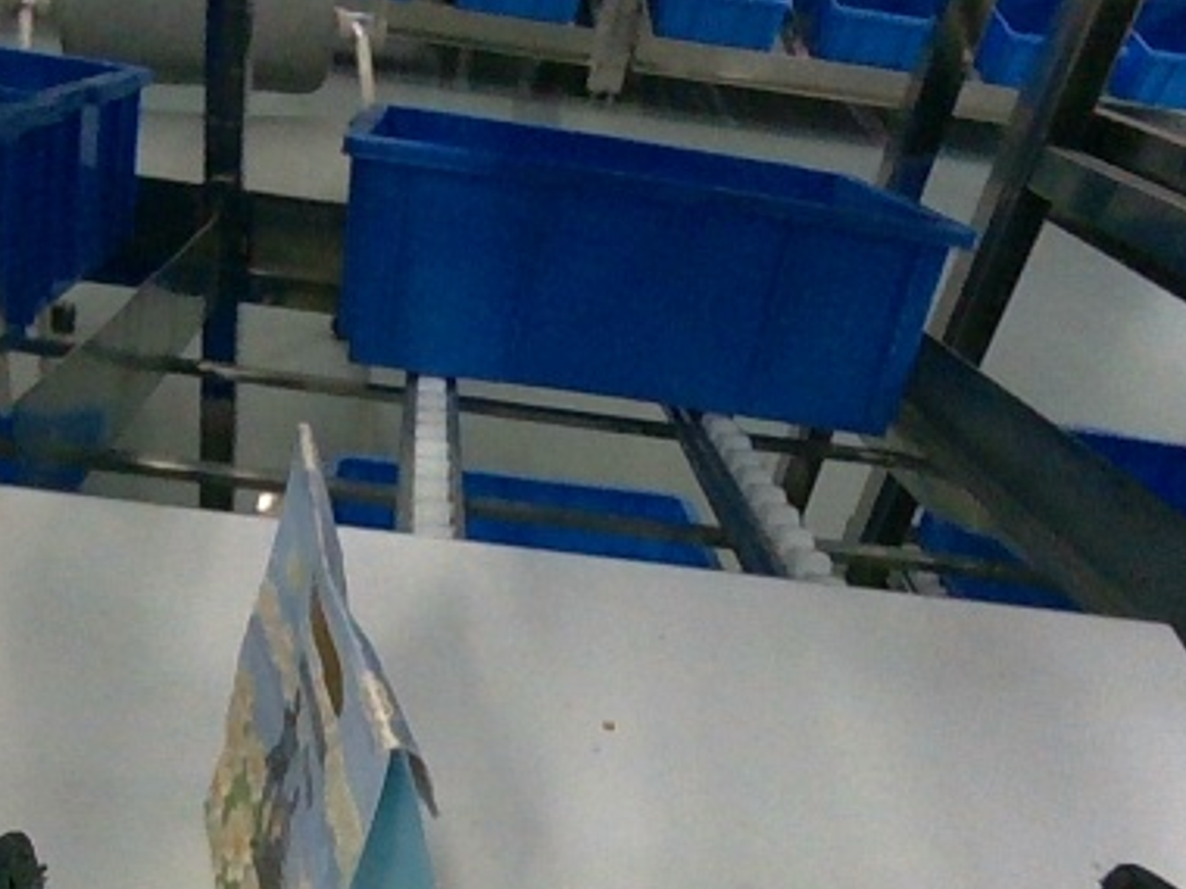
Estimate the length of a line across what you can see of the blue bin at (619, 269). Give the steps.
Physical size ≈ 44.2 cm
Edge pixels: (347, 230), (925, 313)
Apparent size = √((925 − 347)² + (313 − 230)²) = 584 px
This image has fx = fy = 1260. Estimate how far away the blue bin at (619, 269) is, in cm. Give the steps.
Distance = focal length × physical size / apparent size = 1260 × 44.2 / 584 = 95.4 cm
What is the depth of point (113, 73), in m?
1.065
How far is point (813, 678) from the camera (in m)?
0.532
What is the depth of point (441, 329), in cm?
96.2
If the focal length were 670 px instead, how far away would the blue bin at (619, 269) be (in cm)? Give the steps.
Distance = focal length × physical size / apparent size = 670 × 44.2 / 584 = 50.7 cm
